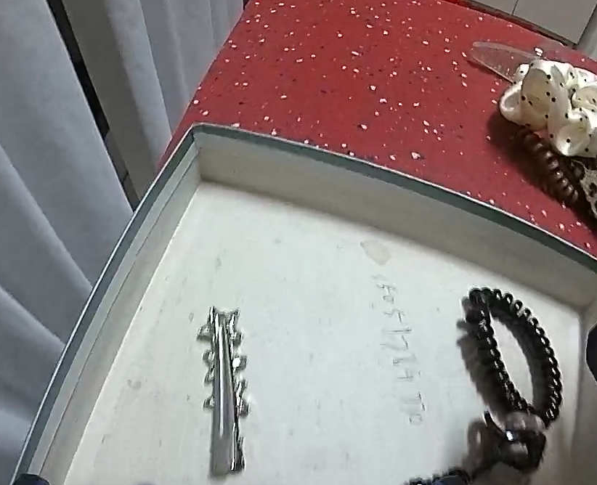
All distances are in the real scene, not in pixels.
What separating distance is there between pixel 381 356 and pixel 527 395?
68 mm

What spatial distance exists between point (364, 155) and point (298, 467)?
15.6 cm

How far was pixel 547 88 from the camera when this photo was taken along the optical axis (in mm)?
205

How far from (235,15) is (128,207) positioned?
1.886 ft

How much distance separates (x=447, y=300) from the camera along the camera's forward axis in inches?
7.22

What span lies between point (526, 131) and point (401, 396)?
0.177 meters

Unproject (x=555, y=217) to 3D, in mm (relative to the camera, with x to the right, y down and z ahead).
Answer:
(146, -22, 226)

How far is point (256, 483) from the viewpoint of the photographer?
13.7 centimetres

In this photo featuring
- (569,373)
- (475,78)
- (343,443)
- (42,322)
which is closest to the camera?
(343,443)

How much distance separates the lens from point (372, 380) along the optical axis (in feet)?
0.530

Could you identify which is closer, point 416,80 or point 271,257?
point 271,257

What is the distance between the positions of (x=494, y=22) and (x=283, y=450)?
40.4 centimetres

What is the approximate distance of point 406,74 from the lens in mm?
279

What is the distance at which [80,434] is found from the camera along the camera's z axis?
139mm

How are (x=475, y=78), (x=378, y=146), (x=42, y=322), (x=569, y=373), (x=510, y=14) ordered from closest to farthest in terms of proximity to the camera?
(x=569, y=373), (x=378, y=146), (x=475, y=78), (x=42, y=322), (x=510, y=14)

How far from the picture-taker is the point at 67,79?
349 mm

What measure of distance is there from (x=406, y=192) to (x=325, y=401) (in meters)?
0.090

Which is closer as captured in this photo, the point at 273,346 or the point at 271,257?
the point at 273,346

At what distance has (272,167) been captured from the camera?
0.634 feet

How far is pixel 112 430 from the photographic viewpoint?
0.465 feet

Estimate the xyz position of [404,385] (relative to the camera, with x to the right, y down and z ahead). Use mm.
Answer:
(41, 52, 162)

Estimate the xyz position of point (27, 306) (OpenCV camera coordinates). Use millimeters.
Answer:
(-244, 48, 350)

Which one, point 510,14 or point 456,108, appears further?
point 510,14
